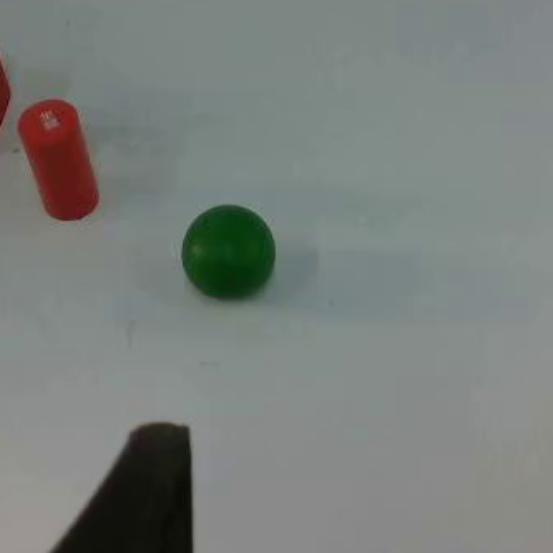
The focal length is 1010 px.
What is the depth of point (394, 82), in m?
0.569
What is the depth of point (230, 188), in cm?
52.3
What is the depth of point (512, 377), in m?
0.443
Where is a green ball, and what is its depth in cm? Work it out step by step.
Pixel: (230, 248)
Endpoints: (181, 252), (274, 252)
Size in pixels = 274 - 181 = 93 px
Real size ~ 4.3 cm
Distance = focal length * real size / size in pixels = 1010 * 4.3 / 93 = 46.7 cm
